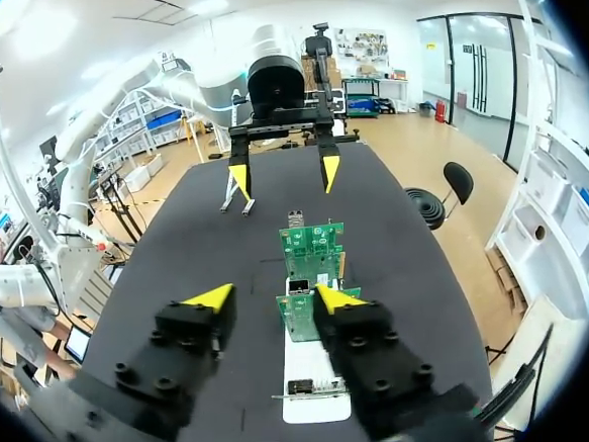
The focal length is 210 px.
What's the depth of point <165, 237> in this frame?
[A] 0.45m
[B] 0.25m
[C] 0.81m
A
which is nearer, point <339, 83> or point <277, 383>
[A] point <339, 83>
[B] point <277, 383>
B
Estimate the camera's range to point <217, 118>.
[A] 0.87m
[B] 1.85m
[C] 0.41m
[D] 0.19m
C
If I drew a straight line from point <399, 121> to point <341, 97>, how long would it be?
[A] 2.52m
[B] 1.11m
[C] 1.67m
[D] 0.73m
B
